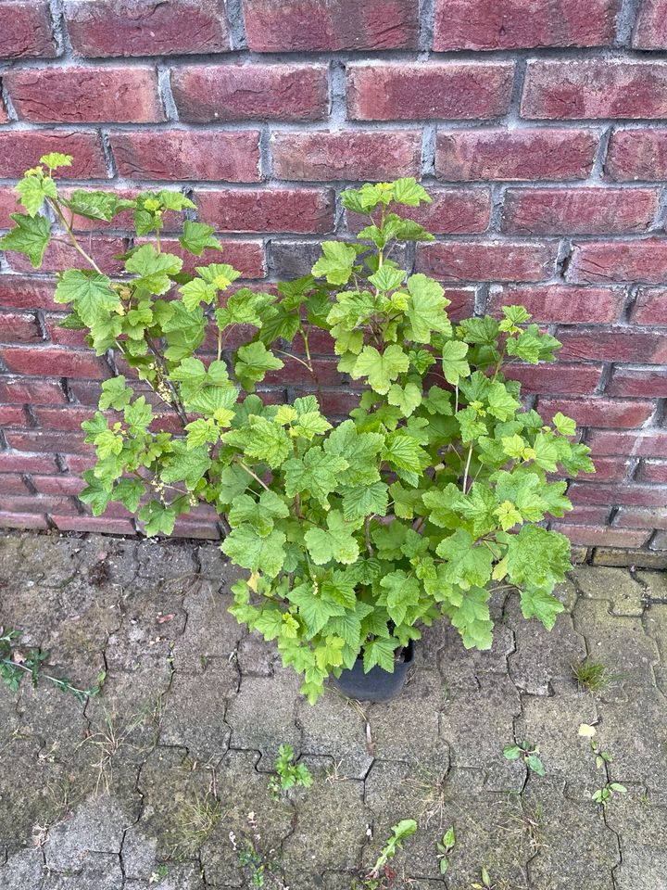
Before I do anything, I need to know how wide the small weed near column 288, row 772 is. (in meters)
about 0.05 m
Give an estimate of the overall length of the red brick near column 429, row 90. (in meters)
about 0.19 m
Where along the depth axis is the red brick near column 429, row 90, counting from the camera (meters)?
about 1.00 m
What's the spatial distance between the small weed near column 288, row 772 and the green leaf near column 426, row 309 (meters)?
about 0.71 m
